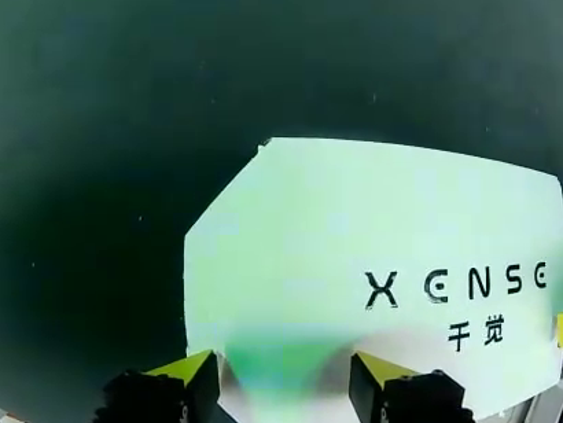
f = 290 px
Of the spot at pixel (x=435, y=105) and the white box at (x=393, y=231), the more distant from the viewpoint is the spot at pixel (x=435, y=105).
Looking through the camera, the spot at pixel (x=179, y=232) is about 15.6 cm away.
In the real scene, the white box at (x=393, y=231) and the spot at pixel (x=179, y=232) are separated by 11.2 cm, point to point.
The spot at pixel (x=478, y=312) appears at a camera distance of 10.8 cm.
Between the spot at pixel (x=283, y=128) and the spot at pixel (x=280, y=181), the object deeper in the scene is the spot at pixel (x=283, y=128).
